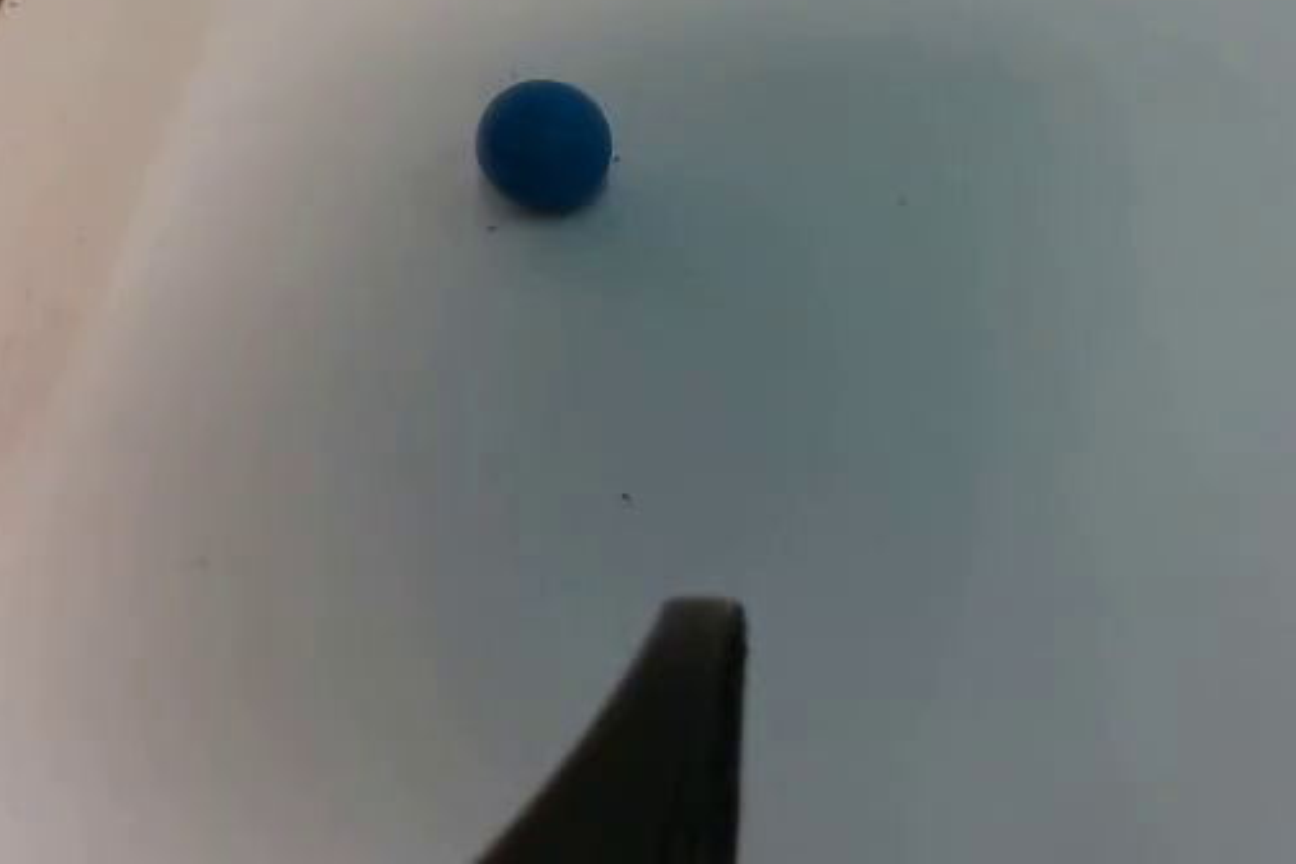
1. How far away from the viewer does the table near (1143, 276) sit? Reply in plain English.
Estimated at 488 mm.
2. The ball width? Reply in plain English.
Something like 43 mm.
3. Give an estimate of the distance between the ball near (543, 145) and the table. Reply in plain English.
My estimate is 191 mm.
